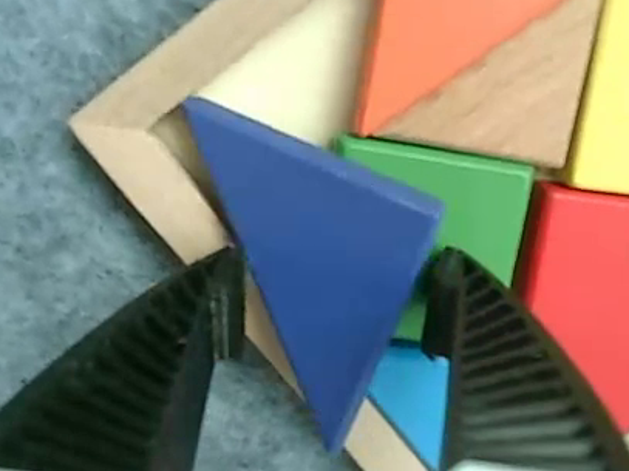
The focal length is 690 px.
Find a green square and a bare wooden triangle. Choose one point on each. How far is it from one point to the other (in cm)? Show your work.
Green square: at (482, 190), depth: about 12.2 cm
Bare wooden triangle: at (510, 107), depth: about 12.0 cm
Offset across the image: about 1.5 cm
Depth offset = 12.2 - 12.0 = 0.2 cm
Distance = sqrt(offset across the image^2 + depth offset^2) = sqrt(1.5^2 + 0.2^2) = 1.5 cm
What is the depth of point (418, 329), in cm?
12.8
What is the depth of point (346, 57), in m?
0.124
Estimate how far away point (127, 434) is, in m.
0.082
